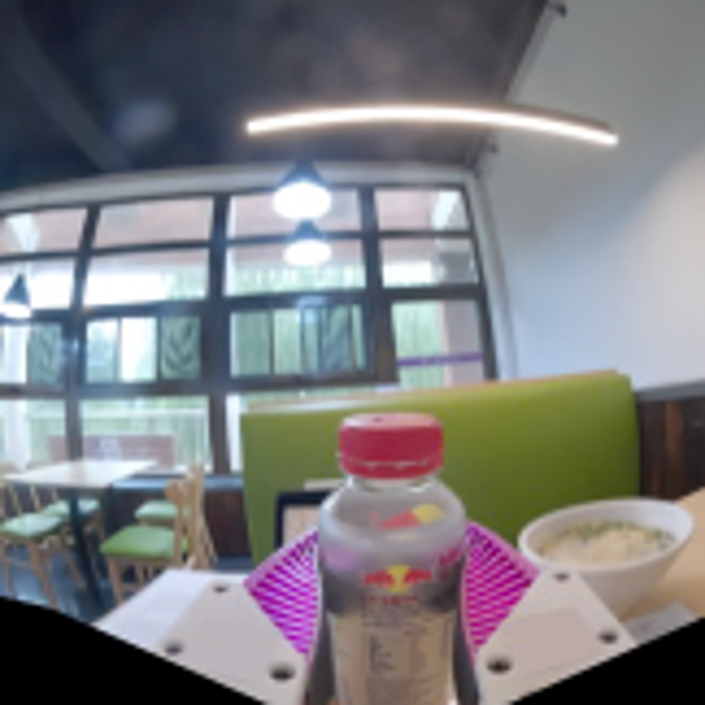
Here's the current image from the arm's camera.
I'm checking: the long strip light seen at x=433, y=115 further than 1.8 meters from the camera? (Y/N)
=> N
Distance between the long strip light seen at x=433, y=115 and the white bowl seen at x=607, y=546 please
Give it in m. Roughly is fine. Digits only.
=> 1.1
For the white bowl seen at x=607, y=546 and the point at x=698, y=485, whose distance to the camera is larger?
=> point at x=698, y=485
